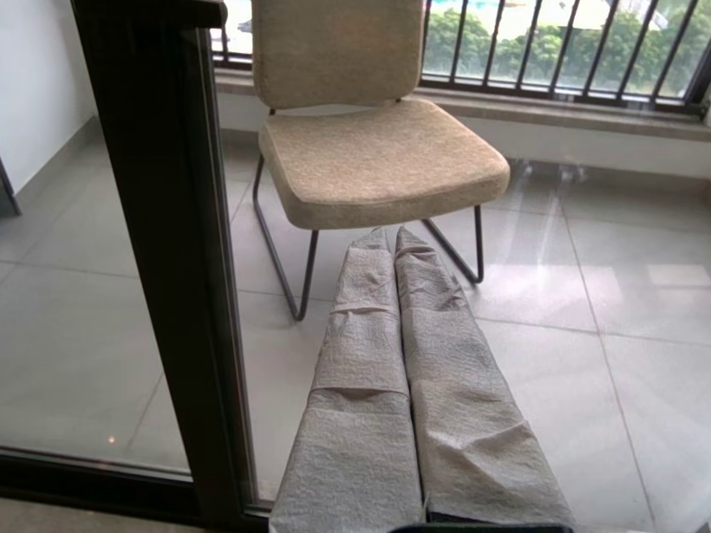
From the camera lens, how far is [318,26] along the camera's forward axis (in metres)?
1.61

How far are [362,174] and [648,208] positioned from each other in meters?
1.18

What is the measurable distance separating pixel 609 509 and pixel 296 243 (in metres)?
1.10

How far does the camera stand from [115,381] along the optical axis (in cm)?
140.5

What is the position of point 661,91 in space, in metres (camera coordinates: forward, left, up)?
(2.046, -1.094, 0.623)

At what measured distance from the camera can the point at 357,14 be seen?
1.63 metres

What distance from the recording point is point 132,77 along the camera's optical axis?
19.95 inches

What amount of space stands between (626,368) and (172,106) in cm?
139.5

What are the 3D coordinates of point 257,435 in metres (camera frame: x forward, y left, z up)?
(1.319, 0.233, -0.408)

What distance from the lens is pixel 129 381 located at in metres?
1.41

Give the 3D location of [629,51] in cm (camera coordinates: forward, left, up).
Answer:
(197.3, -94.5, 73.7)

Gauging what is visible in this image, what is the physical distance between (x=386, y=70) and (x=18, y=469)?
4.669ft

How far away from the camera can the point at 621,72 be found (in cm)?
202.2

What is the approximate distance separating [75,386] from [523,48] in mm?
1792

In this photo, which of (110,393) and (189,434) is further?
(110,393)

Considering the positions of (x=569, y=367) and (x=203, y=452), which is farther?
(x=569, y=367)

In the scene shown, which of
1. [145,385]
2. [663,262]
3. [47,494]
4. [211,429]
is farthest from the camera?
[663,262]

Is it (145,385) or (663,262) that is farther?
(663,262)

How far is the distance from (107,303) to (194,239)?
3.568 ft

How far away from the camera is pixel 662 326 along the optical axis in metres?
1.62

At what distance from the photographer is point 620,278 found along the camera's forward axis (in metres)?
1.76

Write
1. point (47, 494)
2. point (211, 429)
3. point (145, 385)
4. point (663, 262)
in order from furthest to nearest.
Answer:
1. point (663, 262)
2. point (145, 385)
3. point (47, 494)
4. point (211, 429)

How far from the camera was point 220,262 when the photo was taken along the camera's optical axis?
0.68 metres
